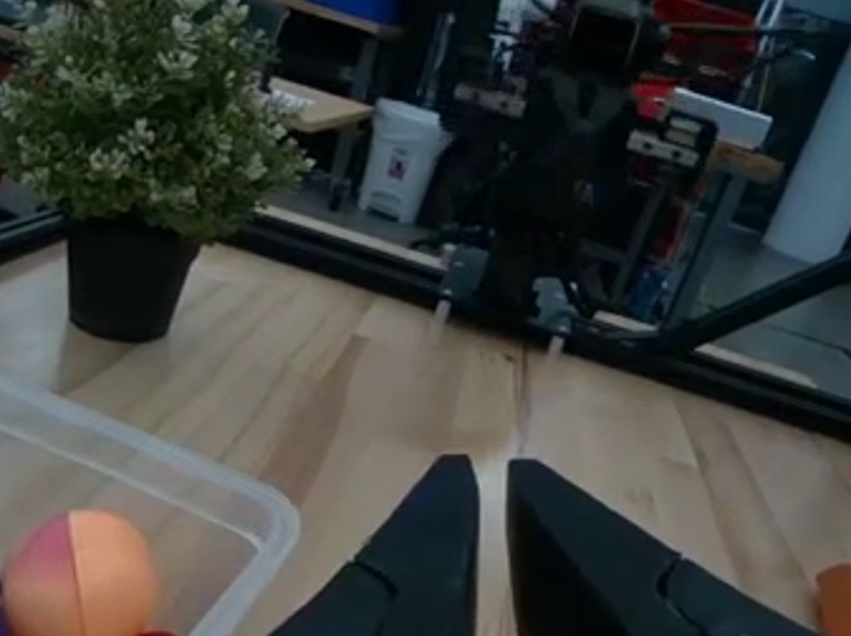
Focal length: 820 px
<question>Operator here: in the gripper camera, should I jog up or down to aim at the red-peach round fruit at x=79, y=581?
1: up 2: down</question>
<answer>2</answer>
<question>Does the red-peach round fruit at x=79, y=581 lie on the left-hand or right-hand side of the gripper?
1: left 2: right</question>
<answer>1</answer>
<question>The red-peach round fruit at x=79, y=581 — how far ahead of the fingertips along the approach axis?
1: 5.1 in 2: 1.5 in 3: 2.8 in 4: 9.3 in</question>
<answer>1</answer>
